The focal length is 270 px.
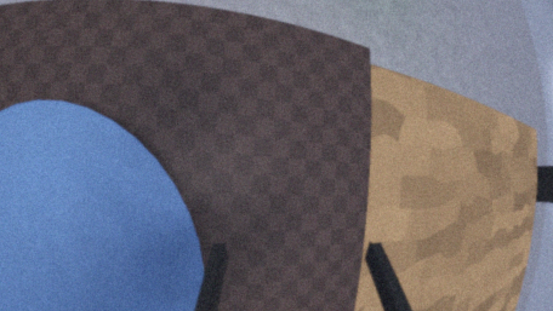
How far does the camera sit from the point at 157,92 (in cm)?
15.3

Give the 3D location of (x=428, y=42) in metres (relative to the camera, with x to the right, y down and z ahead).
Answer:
(0.928, -0.697, 1.398)

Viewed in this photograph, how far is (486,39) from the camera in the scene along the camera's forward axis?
1765 millimetres

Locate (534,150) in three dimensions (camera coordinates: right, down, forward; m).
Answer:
(0.532, -0.015, 0.386)

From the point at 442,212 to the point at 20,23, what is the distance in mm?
407

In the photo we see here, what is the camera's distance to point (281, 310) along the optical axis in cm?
17.8

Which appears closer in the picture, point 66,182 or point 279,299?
point 66,182

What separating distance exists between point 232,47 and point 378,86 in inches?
4.97

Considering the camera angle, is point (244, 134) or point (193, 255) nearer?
point (193, 255)

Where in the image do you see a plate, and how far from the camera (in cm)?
(70, 245), 12.6 cm

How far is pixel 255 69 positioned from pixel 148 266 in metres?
0.142

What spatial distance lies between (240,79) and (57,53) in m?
0.127

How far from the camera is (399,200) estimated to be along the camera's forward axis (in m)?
0.222

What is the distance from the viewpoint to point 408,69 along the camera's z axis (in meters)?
1.306

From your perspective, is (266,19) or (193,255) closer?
(193,255)

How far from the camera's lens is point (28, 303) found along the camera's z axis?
0.357 feet

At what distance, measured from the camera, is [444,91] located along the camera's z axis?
254 millimetres

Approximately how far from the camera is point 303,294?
184 millimetres
